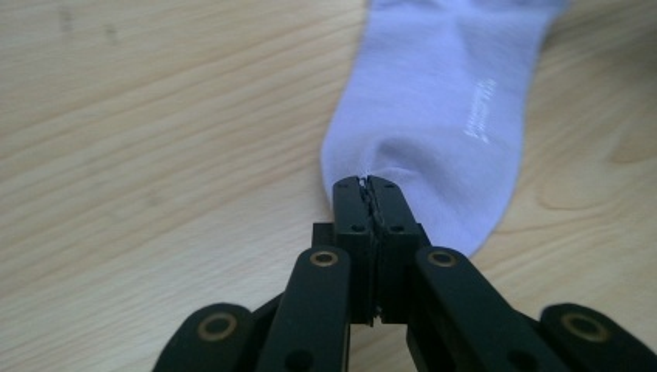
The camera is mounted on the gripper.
(1) Estimate how far the point at x=211, y=81 lies from the sock at x=434, y=117 in the physical scene.
Solution: about 10.5 cm
(2) Which of the sock at x=434, y=117 and the point at x=211, y=81 is the camera farther from?
Solution: the point at x=211, y=81
(3) What's the camera's distance to the point at x=253, y=72?
Solution: about 16.4 cm
(4) How much farther from the viewer is the point at x=76, y=82 than the point at x=422, y=104?
Solution: about 2.4 cm
(5) Say the depth of the point at x=609, y=174.
Solution: about 14.4 cm
(6) Estimate how far from the lens the point at x=216, y=171 is.
Solution: about 14.3 cm
(7) need distance the point at x=216, y=171 to the point at x=385, y=47
Solution: about 9.6 cm
